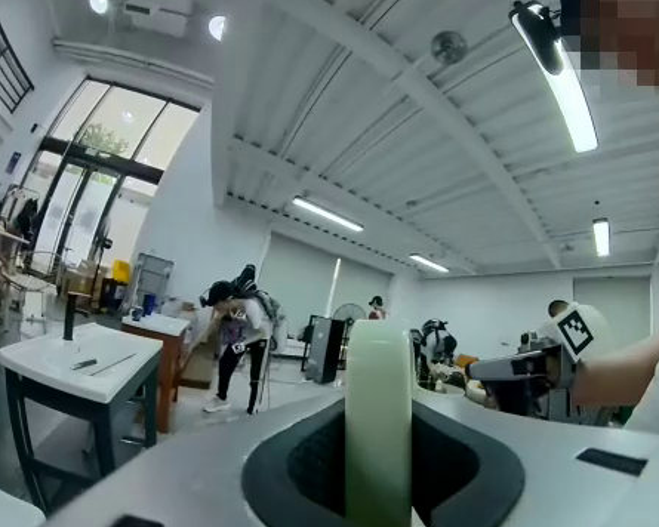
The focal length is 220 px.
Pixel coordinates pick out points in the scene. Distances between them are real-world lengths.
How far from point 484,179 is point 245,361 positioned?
4.385 m

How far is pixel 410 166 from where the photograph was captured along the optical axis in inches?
94.37

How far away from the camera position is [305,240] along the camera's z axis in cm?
510.3

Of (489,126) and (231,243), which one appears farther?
(231,243)

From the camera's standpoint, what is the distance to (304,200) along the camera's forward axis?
126.50 inches

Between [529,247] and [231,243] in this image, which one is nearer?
[529,247]

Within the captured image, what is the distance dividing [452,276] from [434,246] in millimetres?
1525

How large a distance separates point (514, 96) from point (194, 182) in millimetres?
5068

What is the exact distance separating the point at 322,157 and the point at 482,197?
2109mm

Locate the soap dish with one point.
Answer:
(378, 421)

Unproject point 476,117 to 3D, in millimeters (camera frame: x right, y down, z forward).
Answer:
(1186, -1287, 1486)

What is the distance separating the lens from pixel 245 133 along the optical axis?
2558mm

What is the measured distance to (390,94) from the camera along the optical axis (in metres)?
1.589

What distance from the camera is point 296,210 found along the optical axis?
4574 mm

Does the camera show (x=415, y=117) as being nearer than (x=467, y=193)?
Yes

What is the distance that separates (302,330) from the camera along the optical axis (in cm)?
496.0

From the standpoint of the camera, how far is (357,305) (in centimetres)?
539.0

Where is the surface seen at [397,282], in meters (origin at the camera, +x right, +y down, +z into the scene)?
(1.696, 0.458, 5.415)
